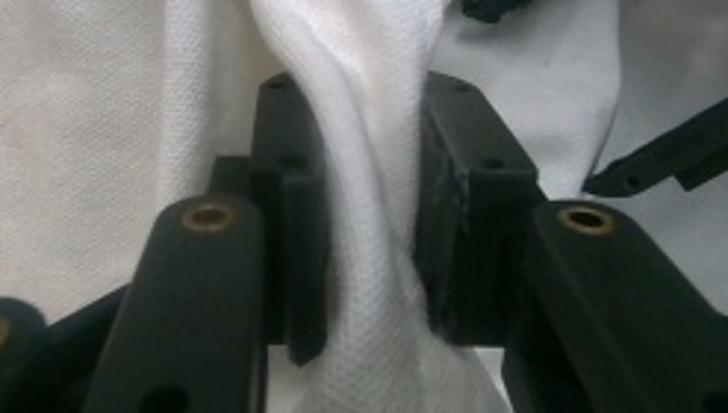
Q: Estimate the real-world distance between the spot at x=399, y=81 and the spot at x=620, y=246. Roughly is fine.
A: 4 centimeters
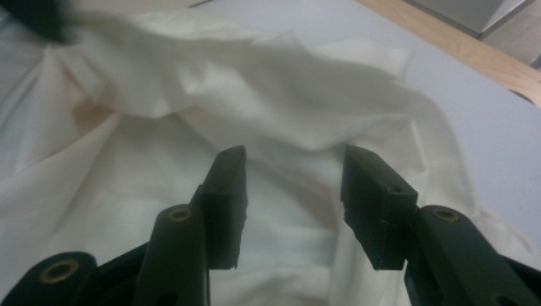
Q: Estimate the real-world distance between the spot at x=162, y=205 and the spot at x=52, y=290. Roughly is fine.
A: 15 centimeters
